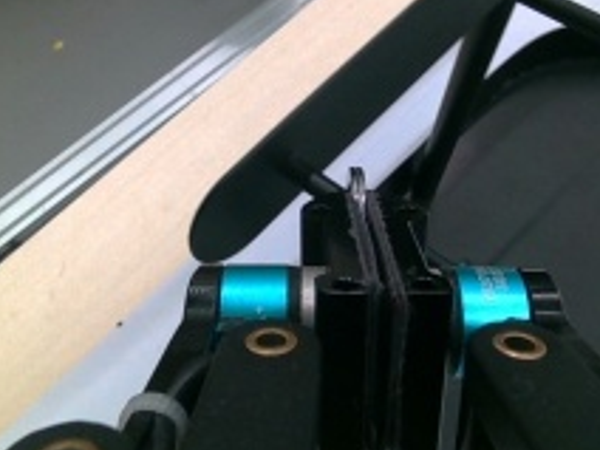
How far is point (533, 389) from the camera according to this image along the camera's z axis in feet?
0.214

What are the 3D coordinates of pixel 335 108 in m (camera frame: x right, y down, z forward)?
(0.007, -0.023, 0.119)

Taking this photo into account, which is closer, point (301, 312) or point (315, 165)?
point (301, 312)

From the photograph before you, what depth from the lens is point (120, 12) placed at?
131.4cm

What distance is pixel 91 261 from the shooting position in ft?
1.072

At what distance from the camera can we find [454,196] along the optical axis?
31.1cm

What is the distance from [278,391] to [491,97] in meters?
0.296

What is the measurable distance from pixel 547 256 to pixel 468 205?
1.76 inches

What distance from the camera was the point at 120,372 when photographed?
284 mm

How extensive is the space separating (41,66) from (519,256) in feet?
3.987

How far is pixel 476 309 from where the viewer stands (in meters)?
0.084

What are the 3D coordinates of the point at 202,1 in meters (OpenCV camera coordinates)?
(-0.209, -0.480, 1.309)

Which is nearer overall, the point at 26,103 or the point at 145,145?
the point at 145,145

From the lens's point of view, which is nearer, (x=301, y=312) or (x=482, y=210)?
(x=301, y=312)

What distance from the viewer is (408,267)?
0.089 m

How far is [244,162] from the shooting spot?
0.354 ft

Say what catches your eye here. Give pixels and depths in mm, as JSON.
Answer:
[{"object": "metal rail", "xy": [168, 89], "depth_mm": 1222}]
